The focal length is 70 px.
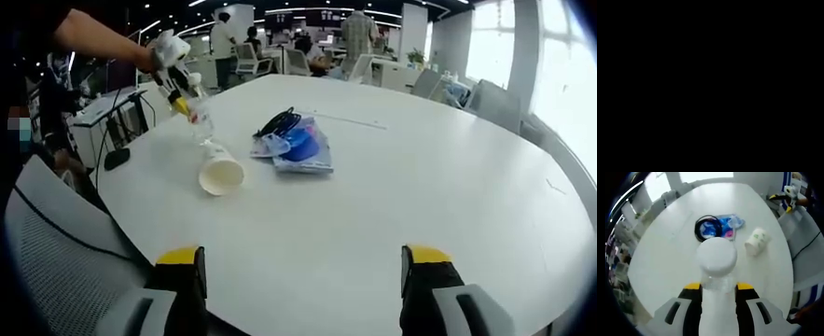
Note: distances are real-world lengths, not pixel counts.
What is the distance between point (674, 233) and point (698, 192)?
35.40 inches

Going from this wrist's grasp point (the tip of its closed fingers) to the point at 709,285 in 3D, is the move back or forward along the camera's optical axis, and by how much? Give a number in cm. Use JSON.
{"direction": "back", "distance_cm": 2.8}

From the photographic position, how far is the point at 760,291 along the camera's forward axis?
171mm

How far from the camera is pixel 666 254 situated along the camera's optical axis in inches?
10.70

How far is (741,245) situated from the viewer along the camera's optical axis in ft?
0.846

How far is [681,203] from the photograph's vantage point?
58.6 centimetres

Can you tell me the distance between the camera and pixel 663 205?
0.755 metres

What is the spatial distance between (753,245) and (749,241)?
0.061ft

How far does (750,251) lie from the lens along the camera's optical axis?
0.222m

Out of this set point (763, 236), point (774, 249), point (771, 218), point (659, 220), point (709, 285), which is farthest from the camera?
point (659, 220)

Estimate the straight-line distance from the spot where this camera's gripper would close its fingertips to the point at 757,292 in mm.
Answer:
152

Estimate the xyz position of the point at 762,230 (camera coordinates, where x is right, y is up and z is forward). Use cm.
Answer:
(15.0, 7.2, 20.6)

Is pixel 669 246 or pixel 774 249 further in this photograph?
pixel 669 246

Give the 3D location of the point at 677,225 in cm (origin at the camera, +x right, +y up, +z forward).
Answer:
(-23.5, 16.0, 36.7)

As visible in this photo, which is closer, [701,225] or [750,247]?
[750,247]

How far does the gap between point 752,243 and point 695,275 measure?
0.672 ft

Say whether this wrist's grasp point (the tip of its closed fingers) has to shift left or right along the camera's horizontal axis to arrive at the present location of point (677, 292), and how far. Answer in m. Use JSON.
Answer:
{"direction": "left", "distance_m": 0.131}

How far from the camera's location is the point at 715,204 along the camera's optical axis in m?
0.449

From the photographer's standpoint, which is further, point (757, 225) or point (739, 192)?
point (739, 192)

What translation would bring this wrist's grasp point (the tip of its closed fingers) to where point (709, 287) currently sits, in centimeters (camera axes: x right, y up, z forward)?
(-0.8, 0.0, -3.0)

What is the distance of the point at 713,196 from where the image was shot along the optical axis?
0.558 m

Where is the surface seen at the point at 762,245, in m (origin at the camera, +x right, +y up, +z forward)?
(0.140, 0.020, 0.196)

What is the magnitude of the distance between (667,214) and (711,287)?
762 millimetres

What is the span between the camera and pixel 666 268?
9.42 inches

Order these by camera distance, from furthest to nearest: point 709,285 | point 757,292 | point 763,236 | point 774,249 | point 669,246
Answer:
point 669,246, point 774,249, point 763,236, point 757,292, point 709,285

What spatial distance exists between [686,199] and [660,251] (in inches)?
29.77

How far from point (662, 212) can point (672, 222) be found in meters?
0.517
